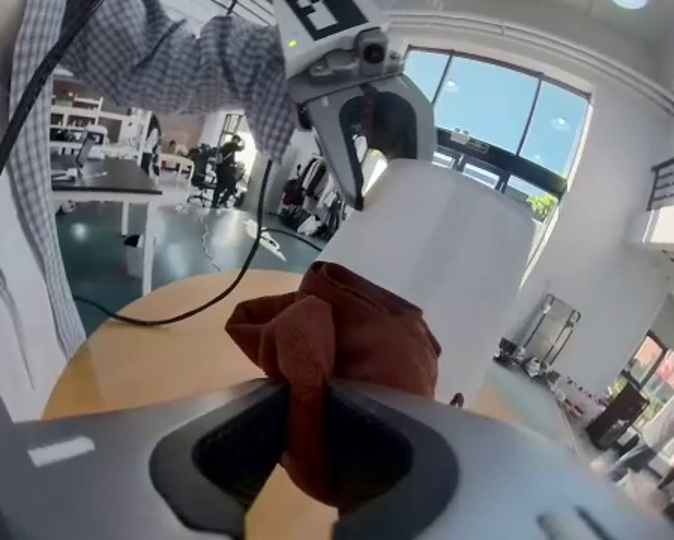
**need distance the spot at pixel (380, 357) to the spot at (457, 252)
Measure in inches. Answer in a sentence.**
In the real scene, the spot at pixel (380, 357) and the spot at (457, 252) are separated by 3.3 inches, point to point.

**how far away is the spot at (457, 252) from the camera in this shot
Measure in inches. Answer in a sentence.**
The image puts the spot at (457, 252) at a depth of 5.5 inches.

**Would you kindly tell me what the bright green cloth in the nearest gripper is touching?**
The cloth is reddish-brown, not green.

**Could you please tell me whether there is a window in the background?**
Yes, there is a large window in the background.

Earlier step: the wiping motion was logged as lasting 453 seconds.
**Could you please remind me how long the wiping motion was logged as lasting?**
453 seconds

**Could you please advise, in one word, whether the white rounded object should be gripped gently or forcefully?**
Gently

